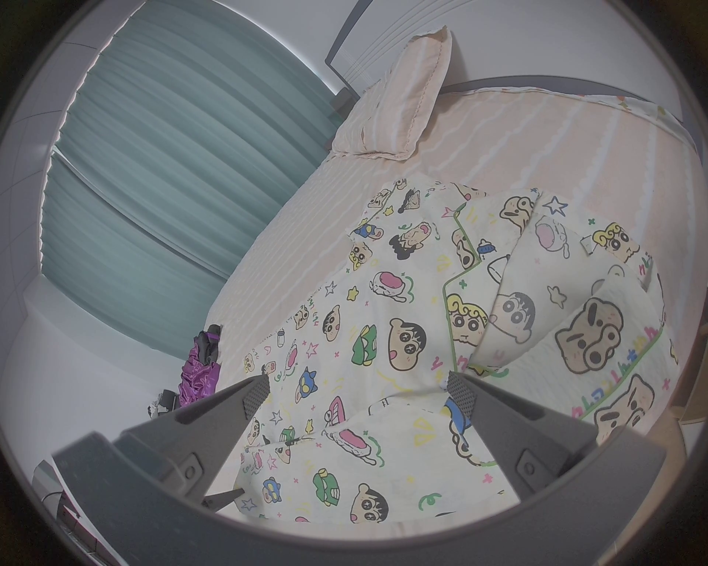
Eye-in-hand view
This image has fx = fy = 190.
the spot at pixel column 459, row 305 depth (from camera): 16 cm
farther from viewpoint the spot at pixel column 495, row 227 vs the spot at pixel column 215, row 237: the spot at pixel column 215, row 237
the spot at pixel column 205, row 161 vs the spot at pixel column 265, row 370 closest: the spot at pixel column 265, row 370
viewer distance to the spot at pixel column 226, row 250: 142 cm
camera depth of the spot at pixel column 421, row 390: 14 cm
